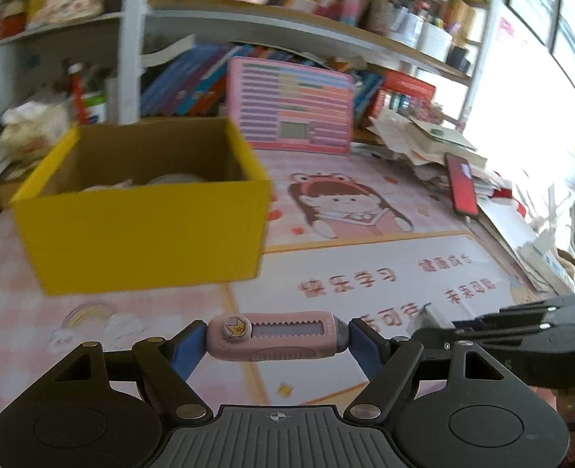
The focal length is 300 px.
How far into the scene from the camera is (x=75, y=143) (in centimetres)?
32.1

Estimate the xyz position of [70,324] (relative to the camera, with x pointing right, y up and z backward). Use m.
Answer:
(-0.207, -0.082, -0.219)

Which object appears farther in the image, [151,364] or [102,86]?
[102,86]

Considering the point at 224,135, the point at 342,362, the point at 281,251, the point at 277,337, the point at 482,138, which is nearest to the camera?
the point at 277,337

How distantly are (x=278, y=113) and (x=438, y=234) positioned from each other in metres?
0.43

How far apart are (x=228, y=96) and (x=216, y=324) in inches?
22.69

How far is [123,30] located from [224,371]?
23.97 inches

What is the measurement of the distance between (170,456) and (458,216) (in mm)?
683

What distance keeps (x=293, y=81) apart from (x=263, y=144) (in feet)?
0.57

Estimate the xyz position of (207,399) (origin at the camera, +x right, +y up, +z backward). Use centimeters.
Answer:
(-6.2, -12.9, -20.1)

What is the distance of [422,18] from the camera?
56.6 centimetres

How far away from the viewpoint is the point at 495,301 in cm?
36.9

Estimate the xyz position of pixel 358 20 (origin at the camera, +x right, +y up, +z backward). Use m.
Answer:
(0.180, 0.540, -0.591)

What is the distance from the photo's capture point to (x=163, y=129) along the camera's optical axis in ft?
1.24

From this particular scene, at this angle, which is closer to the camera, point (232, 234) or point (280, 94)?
point (232, 234)

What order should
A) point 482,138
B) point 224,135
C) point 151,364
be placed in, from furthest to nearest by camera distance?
point 482,138, point 224,135, point 151,364

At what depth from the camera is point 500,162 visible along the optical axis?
119.8 cm

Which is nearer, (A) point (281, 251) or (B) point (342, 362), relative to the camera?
(B) point (342, 362)

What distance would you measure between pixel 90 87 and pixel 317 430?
813 millimetres

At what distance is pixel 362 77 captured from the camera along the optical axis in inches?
29.45

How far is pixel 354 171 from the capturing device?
64.9 cm

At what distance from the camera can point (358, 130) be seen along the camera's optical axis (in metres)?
0.81

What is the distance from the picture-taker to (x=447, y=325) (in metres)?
0.19
